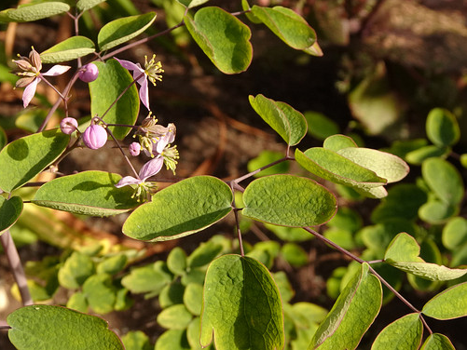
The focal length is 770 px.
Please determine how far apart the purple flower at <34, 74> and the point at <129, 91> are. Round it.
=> About 1 inch apart.
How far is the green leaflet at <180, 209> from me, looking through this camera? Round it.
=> It's roughly 7 inches from the lens.
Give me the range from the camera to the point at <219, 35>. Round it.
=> Roughly 8 inches from the viewpoint.
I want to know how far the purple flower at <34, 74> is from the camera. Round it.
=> It's about 8 inches away.
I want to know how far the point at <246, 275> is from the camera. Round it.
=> 7 inches.
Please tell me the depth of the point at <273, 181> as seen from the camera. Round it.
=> 7 inches or so.
